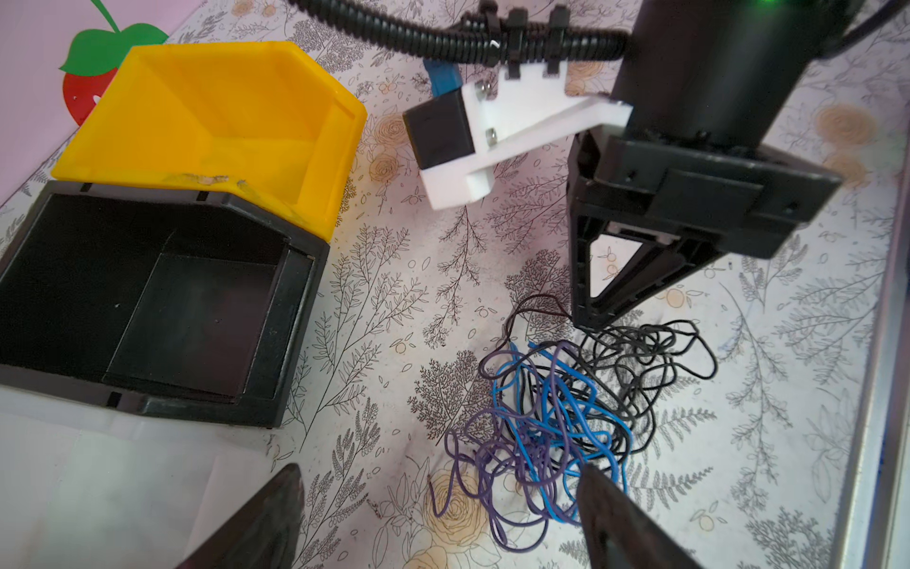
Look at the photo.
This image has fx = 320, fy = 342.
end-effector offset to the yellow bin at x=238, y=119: 18 cm to the left, 9 cm up, 27 cm forward
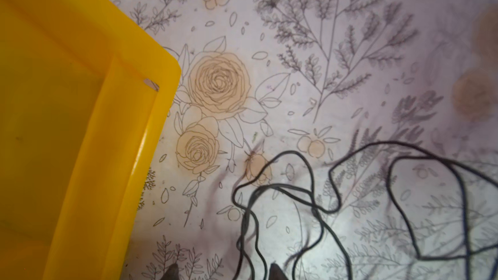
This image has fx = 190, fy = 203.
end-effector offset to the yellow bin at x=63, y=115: 10 cm to the left, 6 cm up, 6 cm forward
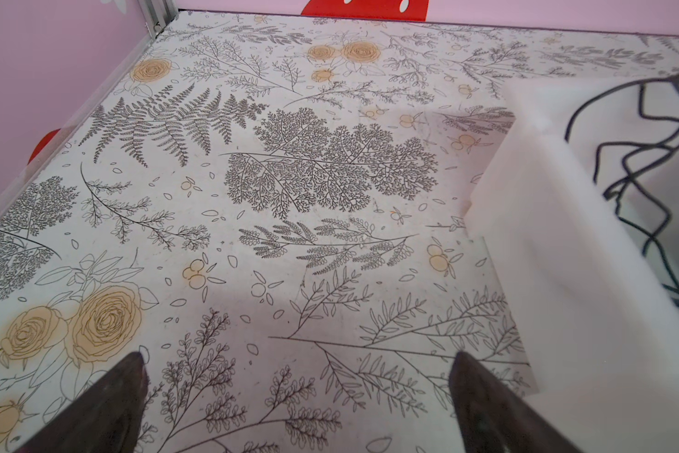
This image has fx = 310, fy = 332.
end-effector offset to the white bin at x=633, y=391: 10 cm to the right, 0 cm down, 1 cm back
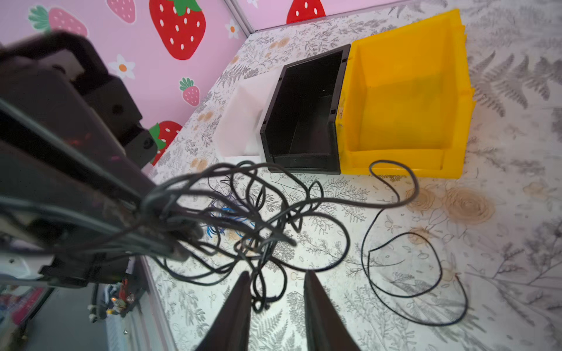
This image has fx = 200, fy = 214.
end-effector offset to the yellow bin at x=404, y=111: 19 cm to the right, 3 cm up, 23 cm forward
